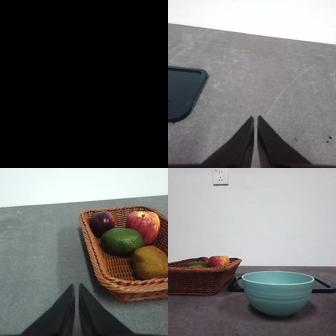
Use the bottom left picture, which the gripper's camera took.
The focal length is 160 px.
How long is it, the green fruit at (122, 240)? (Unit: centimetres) approximately 8.5 centimetres
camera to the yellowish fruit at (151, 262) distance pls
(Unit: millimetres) approximately 255 millimetres
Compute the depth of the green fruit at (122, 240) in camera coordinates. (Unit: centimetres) approximately 31.5 centimetres
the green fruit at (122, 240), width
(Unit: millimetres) approximately 55 millimetres
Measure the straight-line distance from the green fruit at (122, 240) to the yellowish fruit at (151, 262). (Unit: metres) approximately 0.076 metres
